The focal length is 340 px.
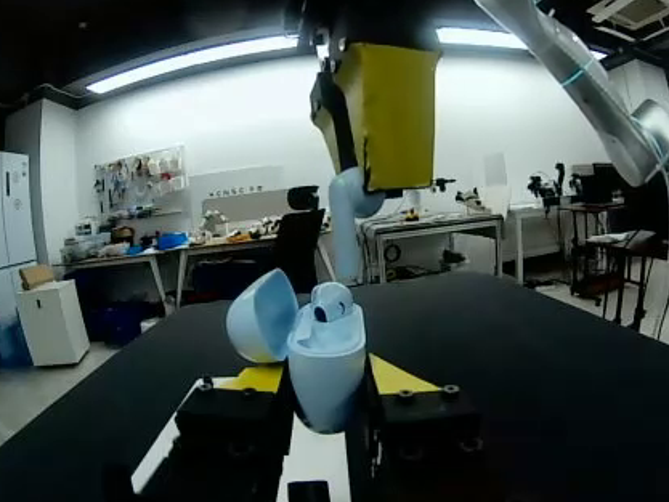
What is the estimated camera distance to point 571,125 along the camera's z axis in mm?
2988

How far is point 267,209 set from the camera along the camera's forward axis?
3050 mm

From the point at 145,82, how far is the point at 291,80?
1.64 metres

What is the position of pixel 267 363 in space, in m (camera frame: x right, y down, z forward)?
(-0.022, 0.037, 0.106)

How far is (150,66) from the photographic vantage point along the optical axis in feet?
8.11

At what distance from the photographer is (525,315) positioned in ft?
1.42

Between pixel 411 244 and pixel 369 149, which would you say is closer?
pixel 369 149

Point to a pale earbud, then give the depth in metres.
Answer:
(350, 218), 0.097 metres

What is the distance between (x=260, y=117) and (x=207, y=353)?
2.99 meters

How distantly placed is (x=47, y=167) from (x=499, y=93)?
4.82 meters

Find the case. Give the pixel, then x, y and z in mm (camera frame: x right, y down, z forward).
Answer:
(323, 366), at (-3, 34, 96)

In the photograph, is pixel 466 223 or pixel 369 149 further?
pixel 466 223

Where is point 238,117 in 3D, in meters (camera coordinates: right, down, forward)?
(-0.936, -1.282, 3.012)

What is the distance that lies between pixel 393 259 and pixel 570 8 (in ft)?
11.82

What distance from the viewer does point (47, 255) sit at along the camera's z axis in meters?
2.48

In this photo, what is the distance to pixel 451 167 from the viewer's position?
3.02m

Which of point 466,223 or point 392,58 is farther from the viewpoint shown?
point 466,223

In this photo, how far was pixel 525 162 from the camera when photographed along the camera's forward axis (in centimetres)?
301.3

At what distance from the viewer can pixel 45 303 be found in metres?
1.79
